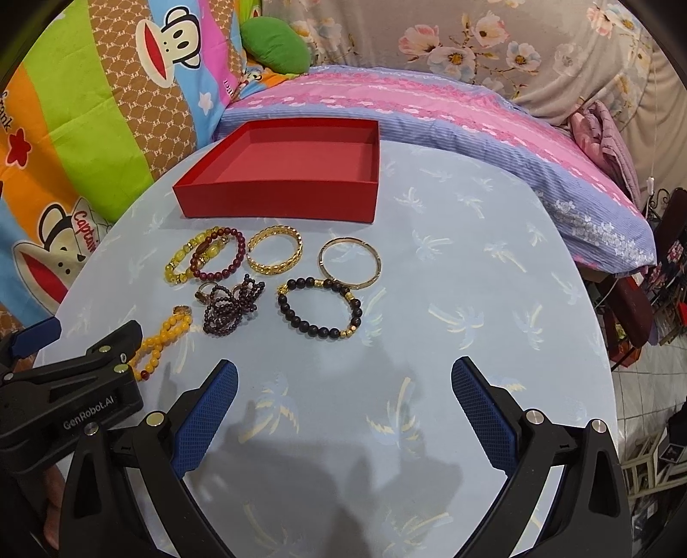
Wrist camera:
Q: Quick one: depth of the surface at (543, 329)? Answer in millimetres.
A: roughly 198mm
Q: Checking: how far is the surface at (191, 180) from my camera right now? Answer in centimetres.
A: roughly 28.1cm
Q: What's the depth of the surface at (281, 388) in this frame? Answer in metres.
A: roughly 0.172m
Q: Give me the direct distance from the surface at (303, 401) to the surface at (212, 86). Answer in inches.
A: roughly 25.9in
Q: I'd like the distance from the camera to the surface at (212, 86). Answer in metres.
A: roughly 0.420m
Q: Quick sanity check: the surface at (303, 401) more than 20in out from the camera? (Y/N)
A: N
